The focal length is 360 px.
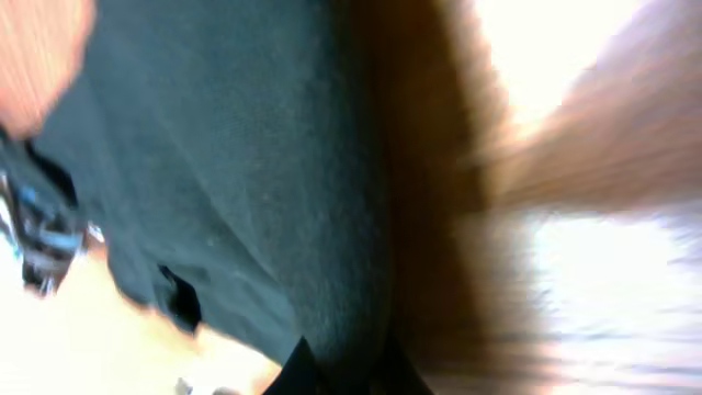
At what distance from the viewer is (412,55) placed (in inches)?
2.96

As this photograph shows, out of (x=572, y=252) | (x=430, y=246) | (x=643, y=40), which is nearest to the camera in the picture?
(x=643, y=40)

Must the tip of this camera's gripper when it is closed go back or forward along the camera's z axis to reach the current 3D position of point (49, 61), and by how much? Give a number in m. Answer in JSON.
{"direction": "forward", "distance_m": 0.151}

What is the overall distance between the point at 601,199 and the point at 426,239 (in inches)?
1.78

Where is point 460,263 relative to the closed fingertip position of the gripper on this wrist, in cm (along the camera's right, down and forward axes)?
(3.1, -1.6, 0.3)

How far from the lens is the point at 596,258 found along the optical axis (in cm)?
7.2

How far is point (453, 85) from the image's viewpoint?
7.3cm

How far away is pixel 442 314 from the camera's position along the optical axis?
4.50 inches

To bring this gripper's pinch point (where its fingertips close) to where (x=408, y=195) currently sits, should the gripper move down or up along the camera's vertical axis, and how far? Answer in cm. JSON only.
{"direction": "up", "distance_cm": 3.5}

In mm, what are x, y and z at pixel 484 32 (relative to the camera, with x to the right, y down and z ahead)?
(25, -30, 64)

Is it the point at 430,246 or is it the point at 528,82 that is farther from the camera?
the point at 430,246

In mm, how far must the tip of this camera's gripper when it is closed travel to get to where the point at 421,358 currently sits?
58

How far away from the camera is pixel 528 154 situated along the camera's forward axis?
0.229 ft

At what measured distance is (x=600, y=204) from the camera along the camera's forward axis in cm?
6.6

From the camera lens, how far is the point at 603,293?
0.075 metres

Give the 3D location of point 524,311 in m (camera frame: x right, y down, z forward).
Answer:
(0.046, 0.030, 0.091)

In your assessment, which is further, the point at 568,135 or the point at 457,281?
the point at 457,281

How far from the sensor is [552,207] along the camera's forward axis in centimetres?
7.2

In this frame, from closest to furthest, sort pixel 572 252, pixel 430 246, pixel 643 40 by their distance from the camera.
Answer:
pixel 643 40 → pixel 572 252 → pixel 430 246

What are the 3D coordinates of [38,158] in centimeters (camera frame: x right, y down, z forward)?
(-28.5, -3.5, 32.4)

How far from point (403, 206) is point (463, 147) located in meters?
0.028

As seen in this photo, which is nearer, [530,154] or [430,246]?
[530,154]

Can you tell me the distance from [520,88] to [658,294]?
48mm

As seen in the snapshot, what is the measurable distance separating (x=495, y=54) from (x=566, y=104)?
0.60 inches

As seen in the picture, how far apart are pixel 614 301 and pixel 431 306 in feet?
0.172

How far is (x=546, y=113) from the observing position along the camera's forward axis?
0.209 ft
